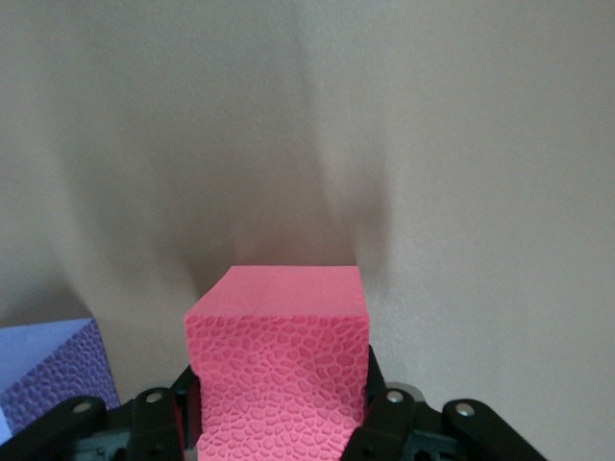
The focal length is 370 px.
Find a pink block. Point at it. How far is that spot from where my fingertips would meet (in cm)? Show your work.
Where the fingertips would meet: at (287, 375), depth ≈ 16.4 cm
Pink block: at (279, 333), depth ≈ 12.3 cm
Ahead = object depth - fingertip depth = 12.3 - 16.4 = -4.1 cm
Right of the fingertips ≈ 0.0 cm
Down from the fingertips ≈ -3.0 cm
Distance = √(ahead² + right² + down²) = √((-4.1)² + 0.0² + (-3.0)²) = 5.1 cm
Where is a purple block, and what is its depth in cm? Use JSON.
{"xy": [54, 362], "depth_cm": 15.3}
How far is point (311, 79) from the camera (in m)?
0.16
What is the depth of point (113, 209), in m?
0.17
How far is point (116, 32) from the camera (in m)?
0.15
